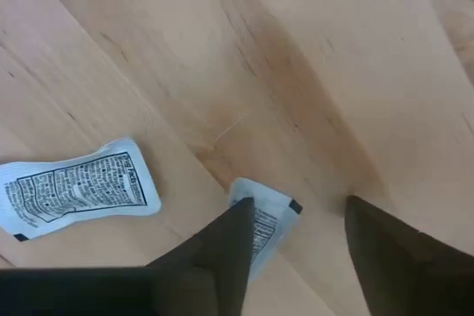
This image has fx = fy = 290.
Along its own axes, the gripper should go toward the plain white packet near (53, 194) by 9 centimetres to the left and 1 centimetre up.
